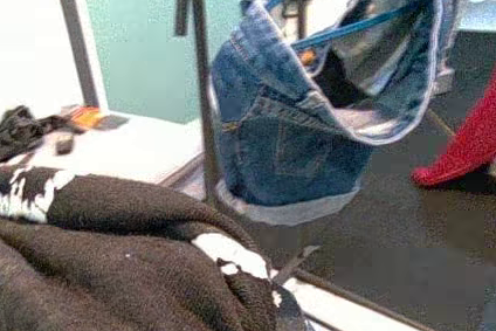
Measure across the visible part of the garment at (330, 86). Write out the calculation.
Real size: about 20.2 cm
Edges: (214, 90), (433, 84)
Size in pixels = sqrt((433 - 214)^2 + (90 - 84)^2) = 219 px
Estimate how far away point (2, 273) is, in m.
0.084
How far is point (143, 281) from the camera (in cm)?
7.5
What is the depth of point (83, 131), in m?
1.280
